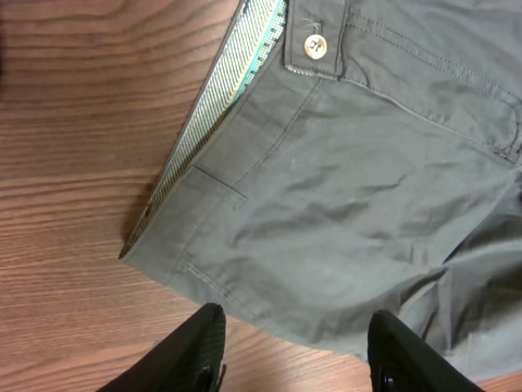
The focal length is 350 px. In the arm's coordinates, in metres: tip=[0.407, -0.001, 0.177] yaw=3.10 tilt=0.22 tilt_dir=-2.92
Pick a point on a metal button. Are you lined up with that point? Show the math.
Metal button: at (315, 43)
Spot straight below the gripper: (246, 150)
Gap right in the picture ≈ 0.049 m
Gap up in the picture ≈ 0.071 m
Picture right, in the arm's axes = (cos(yaw), sin(yaw)) = (cos(3.10), sin(3.10)) = (-0.999, 0.042)
Picture up, in the arm's axes = (-sin(yaw), cos(yaw)) = (-0.042, -0.999)
Move = gap right × picture right + gap up × picture up = 0.049 × (-0.999, 0.042) + 0.071 × (-0.042, -0.999) = (-0.052, -0.069) m
Target = tip + move = (0.407, -0.001) + (-0.052, -0.069) = (0.355, -0.070) m
Length of the move = √((-0.052)² + (-0.069)²) = 0.086 m
Lined up (within 0.02 m)? 0.086 ≥ 0.02, so no
